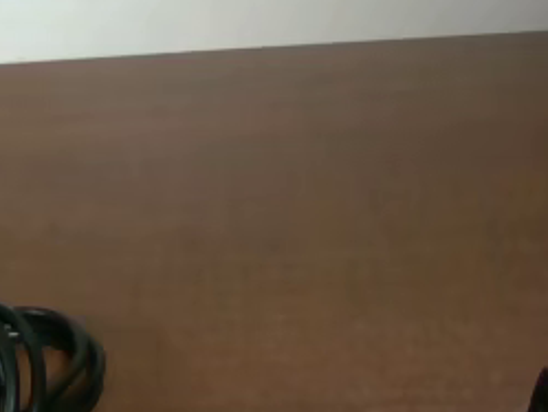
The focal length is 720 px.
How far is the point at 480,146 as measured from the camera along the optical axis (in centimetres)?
48.5

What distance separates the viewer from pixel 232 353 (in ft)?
1.09

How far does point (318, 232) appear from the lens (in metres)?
0.41

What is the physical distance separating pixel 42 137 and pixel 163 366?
9.51 inches

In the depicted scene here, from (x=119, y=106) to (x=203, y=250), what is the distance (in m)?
0.19

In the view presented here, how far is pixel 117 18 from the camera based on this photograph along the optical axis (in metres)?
0.60

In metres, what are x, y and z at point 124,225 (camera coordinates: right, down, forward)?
(-0.088, 0.011, 0.414)

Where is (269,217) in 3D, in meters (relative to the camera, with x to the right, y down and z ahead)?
(-0.004, 0.006, 0.420)

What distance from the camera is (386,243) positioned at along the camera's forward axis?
0.40 meters

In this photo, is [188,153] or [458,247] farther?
[188,153]

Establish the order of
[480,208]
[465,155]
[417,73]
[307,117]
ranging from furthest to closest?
[417,73] > [307,117] > [465,155] > [480,208]

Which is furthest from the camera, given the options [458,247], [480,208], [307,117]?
[307,117]

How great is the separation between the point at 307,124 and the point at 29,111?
8.45 inches

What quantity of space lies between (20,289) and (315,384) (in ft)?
0.53

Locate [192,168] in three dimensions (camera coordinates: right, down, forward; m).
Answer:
(-0.054, -0.025, 0.465)

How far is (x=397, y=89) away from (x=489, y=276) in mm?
216

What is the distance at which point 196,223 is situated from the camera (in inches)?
16.38

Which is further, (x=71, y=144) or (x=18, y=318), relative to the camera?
(x=71, y=144)

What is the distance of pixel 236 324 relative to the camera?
1.141 feet

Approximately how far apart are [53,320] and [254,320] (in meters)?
0.10

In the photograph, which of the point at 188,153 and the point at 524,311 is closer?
the point at 524,311

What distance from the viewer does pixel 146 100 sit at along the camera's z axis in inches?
21.55

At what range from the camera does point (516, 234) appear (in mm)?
407
